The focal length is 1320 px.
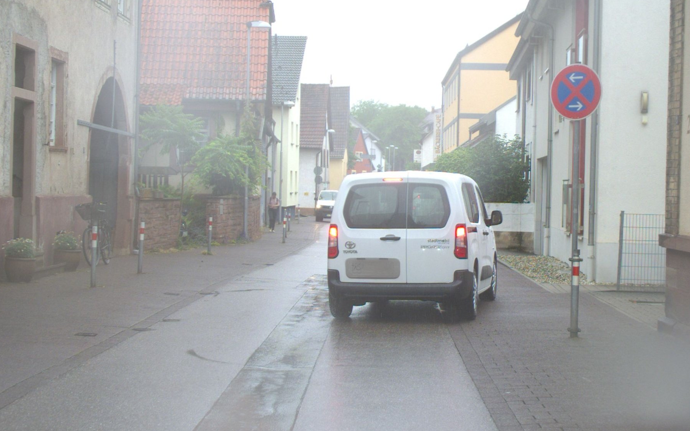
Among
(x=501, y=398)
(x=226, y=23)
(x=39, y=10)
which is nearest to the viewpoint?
(x=501, y=398)

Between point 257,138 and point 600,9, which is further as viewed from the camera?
point 257,138

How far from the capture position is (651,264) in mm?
22937

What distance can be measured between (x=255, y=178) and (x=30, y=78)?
1632 cm

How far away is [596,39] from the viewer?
25.1 meters

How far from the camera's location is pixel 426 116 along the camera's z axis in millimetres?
14141

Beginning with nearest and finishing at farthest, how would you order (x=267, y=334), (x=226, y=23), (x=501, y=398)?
1. (x=501, y=398)
2. (x=267, y=334)
3. (x=226, y=23)

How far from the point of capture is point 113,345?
503 inches

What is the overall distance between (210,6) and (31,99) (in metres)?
22.1

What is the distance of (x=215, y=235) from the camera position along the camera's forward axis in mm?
36305

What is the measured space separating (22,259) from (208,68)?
21.9 meters

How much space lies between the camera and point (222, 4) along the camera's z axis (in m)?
42.0

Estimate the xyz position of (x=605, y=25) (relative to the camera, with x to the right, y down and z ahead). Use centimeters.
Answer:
(492, -355, 2489)

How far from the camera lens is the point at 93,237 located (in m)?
22.2

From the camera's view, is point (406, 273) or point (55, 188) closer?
point (406, 273)

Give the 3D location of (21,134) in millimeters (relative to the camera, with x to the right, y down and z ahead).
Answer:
(-4845, -1208, 19789)

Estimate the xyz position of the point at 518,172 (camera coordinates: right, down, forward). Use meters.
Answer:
(5.24, -1.28, 39.81)

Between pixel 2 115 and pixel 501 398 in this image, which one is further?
pixel 2 115

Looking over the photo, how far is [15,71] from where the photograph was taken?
1941 cm

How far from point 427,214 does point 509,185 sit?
24.6 meters

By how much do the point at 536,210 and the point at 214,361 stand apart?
28.3m

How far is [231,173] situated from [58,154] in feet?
51.3

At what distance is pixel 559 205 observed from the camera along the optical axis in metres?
33.2
